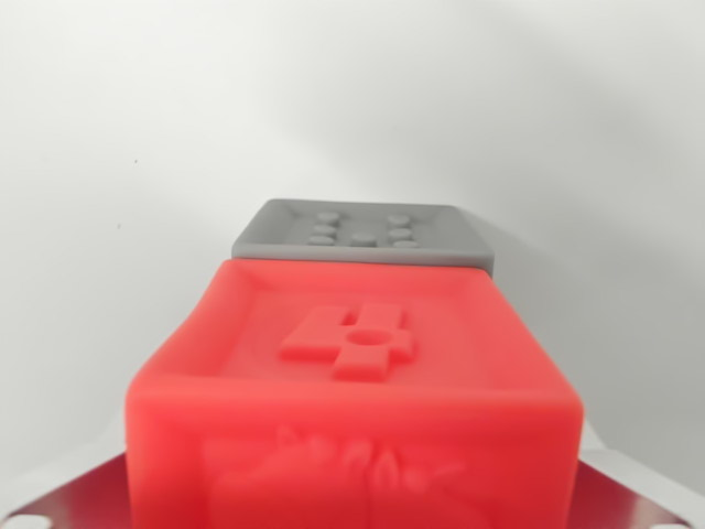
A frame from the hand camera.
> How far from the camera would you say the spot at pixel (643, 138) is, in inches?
Around 6.3 inches.
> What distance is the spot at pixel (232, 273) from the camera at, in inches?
Around 3.8 inches.
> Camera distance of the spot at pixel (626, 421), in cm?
Around 18.5 centimetres.
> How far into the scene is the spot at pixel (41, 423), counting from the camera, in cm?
Around 18.6 centimetres.
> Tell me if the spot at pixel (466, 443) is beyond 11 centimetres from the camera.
No.
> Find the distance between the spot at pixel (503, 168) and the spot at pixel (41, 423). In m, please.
Around 0.170 metres.
